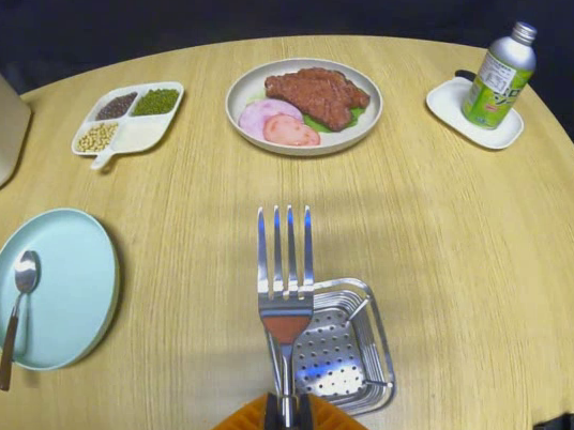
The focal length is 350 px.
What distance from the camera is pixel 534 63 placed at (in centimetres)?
30.7

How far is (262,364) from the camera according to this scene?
29.6 centimetres

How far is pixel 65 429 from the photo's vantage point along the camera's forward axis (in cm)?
25.9

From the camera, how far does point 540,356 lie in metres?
0.268

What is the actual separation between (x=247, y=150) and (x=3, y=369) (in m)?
0.418

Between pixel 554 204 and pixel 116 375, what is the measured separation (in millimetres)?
576

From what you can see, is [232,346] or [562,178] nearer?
[232,346]

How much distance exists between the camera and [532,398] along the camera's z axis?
24.4 centimetres

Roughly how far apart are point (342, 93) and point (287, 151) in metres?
0.128

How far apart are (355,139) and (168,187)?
9.20 inches

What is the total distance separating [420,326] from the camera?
11.91 inches

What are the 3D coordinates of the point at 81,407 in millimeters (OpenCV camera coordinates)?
(-224, 227, 274)

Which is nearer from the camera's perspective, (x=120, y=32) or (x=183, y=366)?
(x=183, y=366)

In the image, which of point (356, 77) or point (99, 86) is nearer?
point (356, 77)

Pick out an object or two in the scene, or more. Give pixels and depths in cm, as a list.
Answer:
- metal cutlery holder (346, 352): 29.0 cm
- bottle (500, 76): 34.4 cm
- table (495, 285): 31.8 cm
- spoon (15, 316): 29.7 cm
- small white tray (458, 117): 45.1 cm
- divided dish (127, 117): 48.3 cm

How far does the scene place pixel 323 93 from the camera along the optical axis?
0.442 metres

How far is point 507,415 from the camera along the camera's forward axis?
239 millimetres

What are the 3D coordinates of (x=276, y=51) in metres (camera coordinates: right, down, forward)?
(-0.019, -0.346, 0.581)
